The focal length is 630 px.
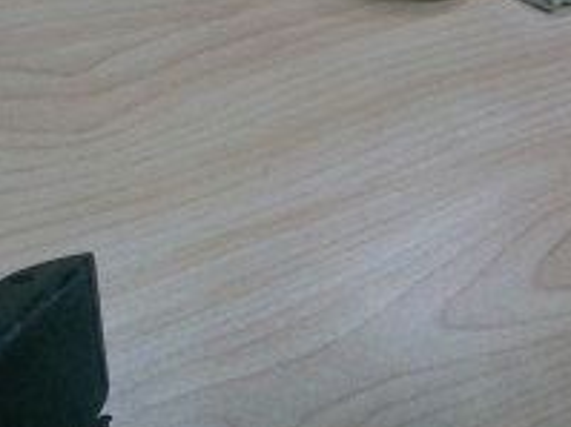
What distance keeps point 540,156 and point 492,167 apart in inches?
0.69

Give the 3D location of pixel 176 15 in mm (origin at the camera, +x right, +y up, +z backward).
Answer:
(-36, 65, -216)

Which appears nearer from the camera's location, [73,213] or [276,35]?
[73,213]

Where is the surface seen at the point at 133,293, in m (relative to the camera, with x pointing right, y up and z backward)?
(-0.034, -0.018, -0.142)

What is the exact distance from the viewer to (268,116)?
18.5 cm

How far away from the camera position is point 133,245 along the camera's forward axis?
0.494 ft

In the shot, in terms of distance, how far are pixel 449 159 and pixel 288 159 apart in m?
0.05

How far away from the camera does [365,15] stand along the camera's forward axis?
225 mm

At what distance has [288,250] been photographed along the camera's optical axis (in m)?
0.15

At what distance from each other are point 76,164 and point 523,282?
0.12m

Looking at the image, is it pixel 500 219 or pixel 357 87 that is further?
pixel 357 87

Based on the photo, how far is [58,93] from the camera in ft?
0.61

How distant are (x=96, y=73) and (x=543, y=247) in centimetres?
13.8

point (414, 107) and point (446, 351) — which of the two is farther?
point (414, 107)

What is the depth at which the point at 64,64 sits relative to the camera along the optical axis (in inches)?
7.66

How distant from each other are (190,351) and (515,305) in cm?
7.7

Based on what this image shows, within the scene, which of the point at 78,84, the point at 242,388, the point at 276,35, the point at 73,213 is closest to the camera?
the point at 242,388

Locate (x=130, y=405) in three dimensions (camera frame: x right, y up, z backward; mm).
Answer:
(-31, -39, -124)

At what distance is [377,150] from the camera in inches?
7.04

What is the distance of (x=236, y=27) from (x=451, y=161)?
87 millimetres

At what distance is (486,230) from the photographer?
16.1cm

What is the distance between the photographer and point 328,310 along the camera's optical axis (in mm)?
142

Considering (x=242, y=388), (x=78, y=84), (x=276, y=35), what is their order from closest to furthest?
(x=242, y=388), (x=78, y=84), (x=276, y=35)
